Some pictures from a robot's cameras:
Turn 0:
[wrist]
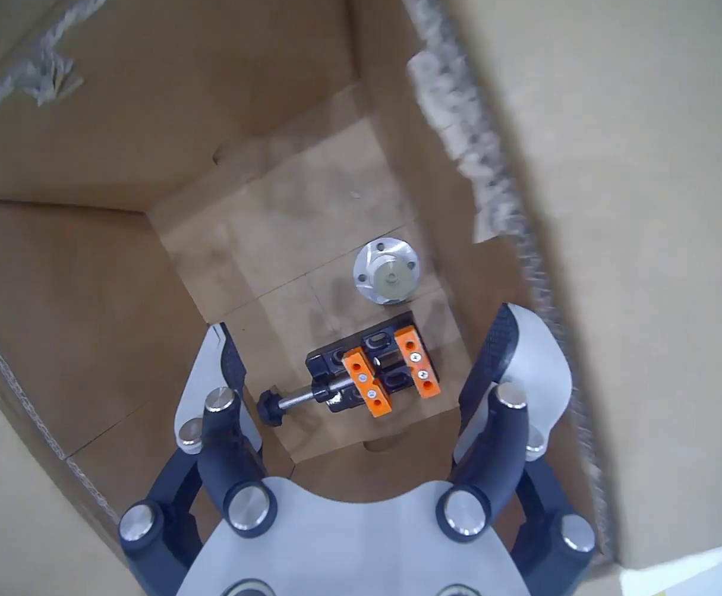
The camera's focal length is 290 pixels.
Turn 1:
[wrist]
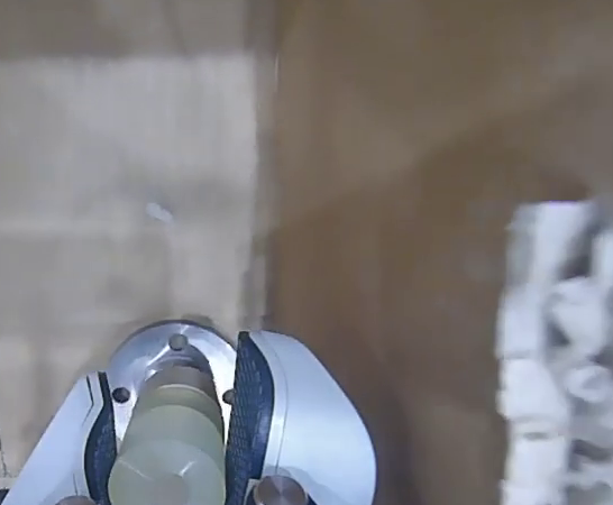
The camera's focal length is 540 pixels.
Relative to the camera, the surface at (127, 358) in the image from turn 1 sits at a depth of 19.3 centimeters.
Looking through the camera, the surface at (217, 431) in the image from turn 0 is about 7.7 centimeters away.
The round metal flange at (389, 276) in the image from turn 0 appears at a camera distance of 24.3 centimeters.
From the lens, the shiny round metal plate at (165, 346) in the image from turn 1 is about 19.6 centimeters away.
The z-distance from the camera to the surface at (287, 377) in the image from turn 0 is 27.8 centimeters.
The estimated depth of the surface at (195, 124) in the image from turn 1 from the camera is 19.6 centimeters.
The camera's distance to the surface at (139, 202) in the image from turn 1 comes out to 19.5 centimeters.
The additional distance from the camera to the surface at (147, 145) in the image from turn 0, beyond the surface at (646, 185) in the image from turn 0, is 9.3 centimeters.
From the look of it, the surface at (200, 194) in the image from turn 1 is 20.1 centimeters from the camera.
